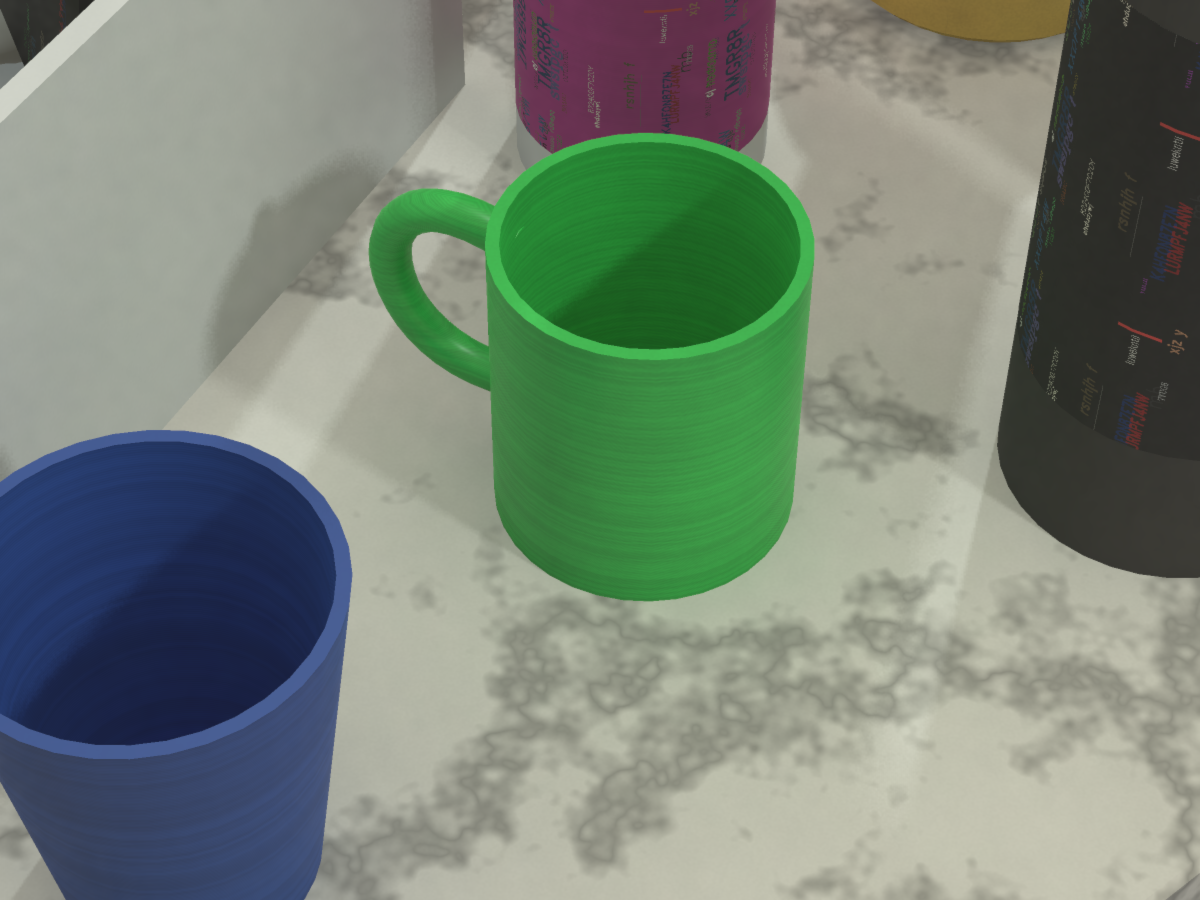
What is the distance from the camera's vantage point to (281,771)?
19.35 inches

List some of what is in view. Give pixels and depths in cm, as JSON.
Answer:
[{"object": "cup", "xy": [166, 646], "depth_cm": 54.9}]

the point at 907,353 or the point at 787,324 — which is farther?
the point at 907,353

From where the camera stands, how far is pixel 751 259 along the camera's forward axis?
1.965ft

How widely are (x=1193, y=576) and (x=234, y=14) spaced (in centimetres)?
25.2

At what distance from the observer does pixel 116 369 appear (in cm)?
60.4

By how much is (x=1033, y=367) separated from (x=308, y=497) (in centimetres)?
17.7

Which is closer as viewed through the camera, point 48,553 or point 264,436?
point 48,553

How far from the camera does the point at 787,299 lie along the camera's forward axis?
554mm

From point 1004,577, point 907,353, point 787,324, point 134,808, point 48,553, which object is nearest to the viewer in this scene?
point 134,808

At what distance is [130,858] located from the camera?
49.6cm

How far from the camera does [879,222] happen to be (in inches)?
26.94

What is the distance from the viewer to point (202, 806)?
1.587ft

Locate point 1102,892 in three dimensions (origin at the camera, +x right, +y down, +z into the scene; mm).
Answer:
(104, 91, 548)

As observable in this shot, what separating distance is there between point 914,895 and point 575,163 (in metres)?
0.17

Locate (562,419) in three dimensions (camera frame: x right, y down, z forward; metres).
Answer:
(-0.008, -0.006, 0.563)

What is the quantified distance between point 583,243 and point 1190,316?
14.0 centimetres

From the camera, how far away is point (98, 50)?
550 millimetres
